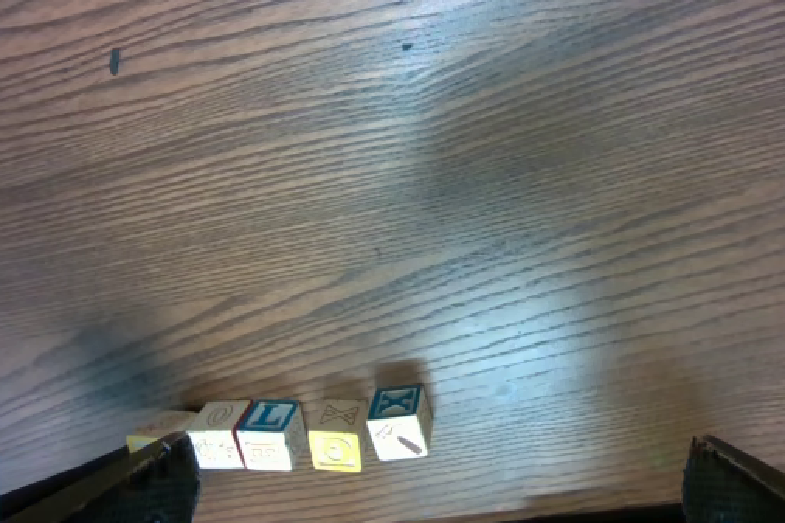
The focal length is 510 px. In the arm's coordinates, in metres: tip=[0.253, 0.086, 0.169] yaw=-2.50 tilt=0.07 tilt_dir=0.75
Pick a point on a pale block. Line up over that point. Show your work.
Pale block: pixel (213, 426)
Spot straight below the gripper: (464, 199)
Offset right in the picture ≈ -0.147 m
Offset up in the picture ≈ -0.138 m
Picture right, in the arm's axes = (cos(yaw), sin(yaw)) = (cos(-2.50), sin(-2.50)) = (-0.801, -0.598)
Picture up, in the arm's axes = (-sin(yaw), cos(yaw)) = (0.598, -0.801)
Move = offset right · picture right + offset up · picture up = -0.147 · (-0.801, -0.598) + (-0.138) · (0.598, -0.801) = (0.035, 0.198) m
Target = tip + move = (0.253, 0.086) + (0.035, 0.198) = (0.288, 0.284) m
Distance to move = √(0.035² + 0.198²) = 0.201 m
Lined up to begin with (within 0.02 m)? 0.201 ≥ 0.02, so no
